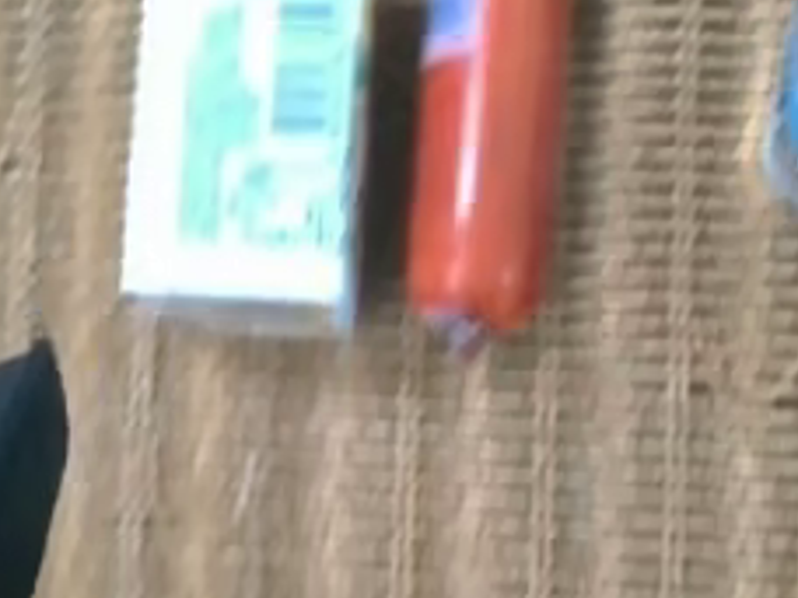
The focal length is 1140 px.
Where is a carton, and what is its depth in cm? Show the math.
Pixel: (250, 96)
Edges: (136, 84), (366, 95)
Size in pixels = sqrt((366 - 136)^2 + (95 - 84)^2) = 230 px
Real size ≈ 4.2 cm
Distance = focal length * real size / size in pixels = 1140 * 4.2 / 230 = 20.8 cm
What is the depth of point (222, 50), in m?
0.203
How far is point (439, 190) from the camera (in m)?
0.231
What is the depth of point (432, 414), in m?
0.246
